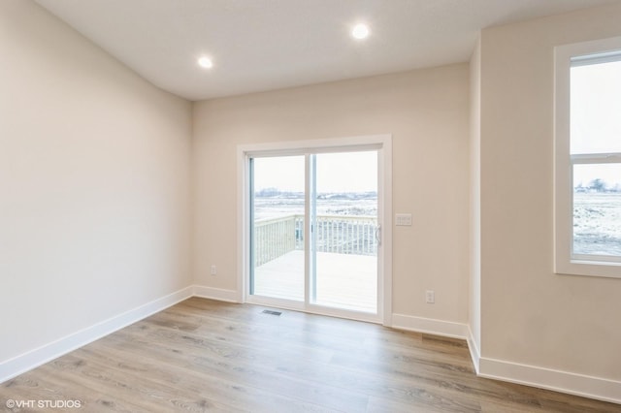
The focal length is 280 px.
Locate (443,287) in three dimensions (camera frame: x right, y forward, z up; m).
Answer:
(1.36, 2.88, -0.82)

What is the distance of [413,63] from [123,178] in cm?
328

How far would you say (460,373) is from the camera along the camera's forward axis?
2234 mm

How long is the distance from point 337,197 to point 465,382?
209cm

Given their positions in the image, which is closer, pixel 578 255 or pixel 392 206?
pixel 578 255

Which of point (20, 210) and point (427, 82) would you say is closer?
point (20, 210)

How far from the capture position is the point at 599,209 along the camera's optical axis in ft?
6.73

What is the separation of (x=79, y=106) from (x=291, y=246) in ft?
8.59

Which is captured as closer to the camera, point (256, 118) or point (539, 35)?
point (539, 35)

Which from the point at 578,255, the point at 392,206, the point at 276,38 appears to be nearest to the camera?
the point at 578,255

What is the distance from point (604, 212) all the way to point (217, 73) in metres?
3.67

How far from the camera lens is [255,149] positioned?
361cm

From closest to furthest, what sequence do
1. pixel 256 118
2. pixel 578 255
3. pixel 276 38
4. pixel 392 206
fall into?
pixel 578 255, pixel 276 38, pixel 392 206, pixel 256 118

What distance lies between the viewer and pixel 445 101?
2834 millimetres

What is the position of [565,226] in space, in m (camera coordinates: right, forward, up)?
(1.83, 2.03, -0.14)

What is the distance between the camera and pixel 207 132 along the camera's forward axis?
3.91 m

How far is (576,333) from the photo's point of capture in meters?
2.02

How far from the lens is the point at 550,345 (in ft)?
6.80

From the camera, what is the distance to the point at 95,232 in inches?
111

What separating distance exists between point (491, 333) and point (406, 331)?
0.90 m

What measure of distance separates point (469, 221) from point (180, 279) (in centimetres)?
360

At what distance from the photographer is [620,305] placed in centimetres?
195

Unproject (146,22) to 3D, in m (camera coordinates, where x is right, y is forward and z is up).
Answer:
(-1.42, 2.45, 1.59)
